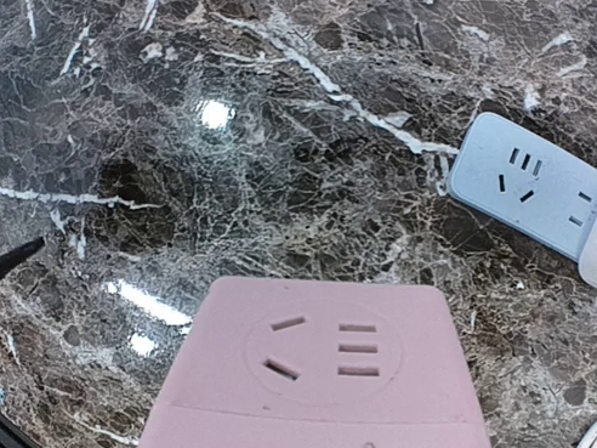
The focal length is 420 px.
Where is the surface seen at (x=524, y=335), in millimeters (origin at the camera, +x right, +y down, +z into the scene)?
(123, 60, 197)

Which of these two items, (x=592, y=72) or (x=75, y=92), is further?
(x=75, y=92)

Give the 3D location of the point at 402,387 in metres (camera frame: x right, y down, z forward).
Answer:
(0.018, 0.028, 0.067)

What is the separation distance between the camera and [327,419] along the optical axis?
0.061 m

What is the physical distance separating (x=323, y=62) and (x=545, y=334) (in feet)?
0.632

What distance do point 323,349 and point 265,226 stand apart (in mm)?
154

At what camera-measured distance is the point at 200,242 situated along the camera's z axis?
9.22 inches

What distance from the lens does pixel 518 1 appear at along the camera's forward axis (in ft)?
0.624

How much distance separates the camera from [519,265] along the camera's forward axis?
0.197 m

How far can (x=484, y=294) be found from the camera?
0.202 metres

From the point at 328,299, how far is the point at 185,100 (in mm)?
185

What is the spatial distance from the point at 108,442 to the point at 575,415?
32.0cm

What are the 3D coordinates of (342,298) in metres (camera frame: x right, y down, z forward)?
(0.010, 0.016, 0.090)

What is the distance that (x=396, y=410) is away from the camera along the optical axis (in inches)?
2.45

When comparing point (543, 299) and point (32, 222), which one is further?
point (32, 222)

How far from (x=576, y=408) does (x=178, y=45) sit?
12.79 inches

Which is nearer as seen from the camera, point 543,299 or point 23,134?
point 543,299

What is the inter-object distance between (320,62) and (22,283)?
0.265 m

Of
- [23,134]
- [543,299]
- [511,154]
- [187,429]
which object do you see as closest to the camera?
[187,429]

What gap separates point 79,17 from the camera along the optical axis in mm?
250

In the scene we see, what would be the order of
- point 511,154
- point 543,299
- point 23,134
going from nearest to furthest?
point 511,154
point 543,299
point 23,134

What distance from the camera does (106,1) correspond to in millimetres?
245

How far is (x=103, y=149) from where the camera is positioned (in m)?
0.247
